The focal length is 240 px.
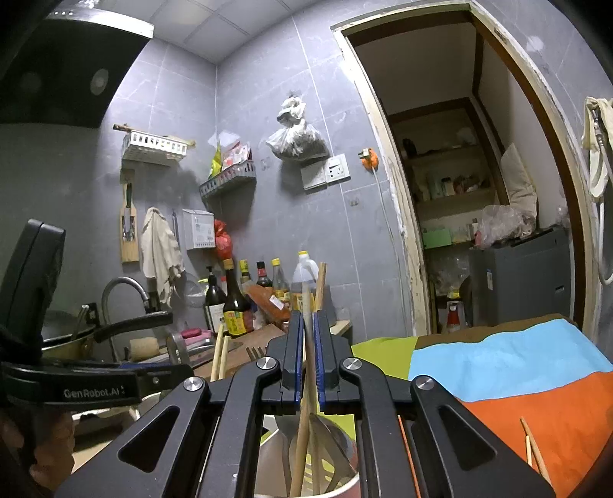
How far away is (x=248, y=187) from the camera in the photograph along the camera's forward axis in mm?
945

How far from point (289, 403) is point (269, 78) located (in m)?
1.19

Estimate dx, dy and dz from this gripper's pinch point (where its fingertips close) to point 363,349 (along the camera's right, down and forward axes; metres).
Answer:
(0.124, 0.161, 0.327)

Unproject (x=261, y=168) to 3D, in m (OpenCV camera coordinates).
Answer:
(-0.174, -0.357, 0.905)

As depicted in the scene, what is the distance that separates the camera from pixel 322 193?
779 mm

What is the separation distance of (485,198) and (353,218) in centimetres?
154.8

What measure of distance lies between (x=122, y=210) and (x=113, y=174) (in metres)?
0.15

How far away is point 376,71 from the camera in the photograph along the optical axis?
134.1cm

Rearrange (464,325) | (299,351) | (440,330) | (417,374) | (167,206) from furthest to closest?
(440,330) > (464,325) > (167,206) > (417,374) > (299,351)

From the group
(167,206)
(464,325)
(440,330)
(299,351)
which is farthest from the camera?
(440,330)

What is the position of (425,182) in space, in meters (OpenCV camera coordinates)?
(1.001, -0.604, 1.703)

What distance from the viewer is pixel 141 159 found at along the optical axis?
673 millimetres

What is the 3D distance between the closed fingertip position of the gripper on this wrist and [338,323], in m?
0.64

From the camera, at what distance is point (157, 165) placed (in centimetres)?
76.2

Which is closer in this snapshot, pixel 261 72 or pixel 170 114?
pixel 170 114

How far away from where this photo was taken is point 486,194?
145.2 centimetres

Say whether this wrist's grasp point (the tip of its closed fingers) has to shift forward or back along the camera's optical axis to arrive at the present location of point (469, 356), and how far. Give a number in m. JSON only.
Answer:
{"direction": "forward", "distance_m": 0.155}

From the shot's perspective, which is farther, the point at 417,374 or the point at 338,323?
the point at 338,323

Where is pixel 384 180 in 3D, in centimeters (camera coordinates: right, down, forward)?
(25.0, -23.4, 67.5)

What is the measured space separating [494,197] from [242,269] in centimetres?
193.0

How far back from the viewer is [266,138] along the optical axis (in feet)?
2.90

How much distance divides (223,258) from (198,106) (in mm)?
819

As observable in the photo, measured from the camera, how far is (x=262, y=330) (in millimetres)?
656

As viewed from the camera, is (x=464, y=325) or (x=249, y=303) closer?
(x=249, y=303)

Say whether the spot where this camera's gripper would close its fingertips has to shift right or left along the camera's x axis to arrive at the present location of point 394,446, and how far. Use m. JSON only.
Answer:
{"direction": "right", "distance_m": 0.022}

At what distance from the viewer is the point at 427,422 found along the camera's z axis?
1.89 inches

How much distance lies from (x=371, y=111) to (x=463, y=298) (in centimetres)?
137.9
